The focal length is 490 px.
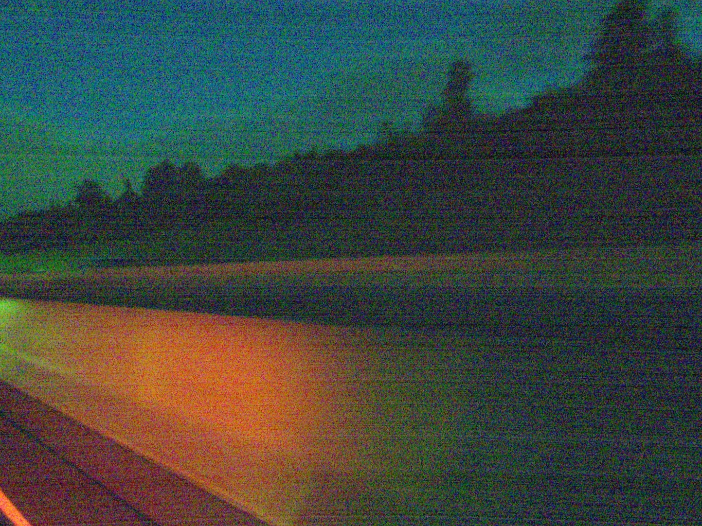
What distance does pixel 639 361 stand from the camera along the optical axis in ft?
5.81

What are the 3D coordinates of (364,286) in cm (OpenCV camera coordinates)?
(15, 23, 501)

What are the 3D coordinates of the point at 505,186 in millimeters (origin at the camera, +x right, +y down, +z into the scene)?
(10981, -5307, 34124)

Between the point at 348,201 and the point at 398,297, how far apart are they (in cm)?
3919

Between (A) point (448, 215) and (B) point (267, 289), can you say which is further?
(A) point (448, 215)

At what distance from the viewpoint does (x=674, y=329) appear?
112 inches

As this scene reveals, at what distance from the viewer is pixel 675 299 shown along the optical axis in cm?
310

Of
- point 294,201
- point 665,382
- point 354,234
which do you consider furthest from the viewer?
point 294,201

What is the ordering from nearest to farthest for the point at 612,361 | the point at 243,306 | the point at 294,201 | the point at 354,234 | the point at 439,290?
the point at 612,361 → the point at 439,290 → the point at 243,306 → the point at 354,234 → the point at 294,201

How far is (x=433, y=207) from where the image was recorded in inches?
1428

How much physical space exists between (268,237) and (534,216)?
27.6 meters

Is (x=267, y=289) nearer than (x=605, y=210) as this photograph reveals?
Yes

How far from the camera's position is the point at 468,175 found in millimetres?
37918

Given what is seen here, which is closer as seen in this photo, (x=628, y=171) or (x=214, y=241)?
(x=628, y=171)

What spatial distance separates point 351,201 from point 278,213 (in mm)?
9919

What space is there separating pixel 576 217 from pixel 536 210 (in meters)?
2.85

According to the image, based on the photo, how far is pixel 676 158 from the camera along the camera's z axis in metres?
27.4

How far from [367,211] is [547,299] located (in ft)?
128

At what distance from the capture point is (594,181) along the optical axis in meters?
29.3

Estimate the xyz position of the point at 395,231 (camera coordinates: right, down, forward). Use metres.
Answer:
(3.26, -2.26, 35.55)

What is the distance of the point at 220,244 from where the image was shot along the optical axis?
53.6 meters

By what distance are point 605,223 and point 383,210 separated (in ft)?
63.1

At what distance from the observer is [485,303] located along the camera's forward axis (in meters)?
4.00
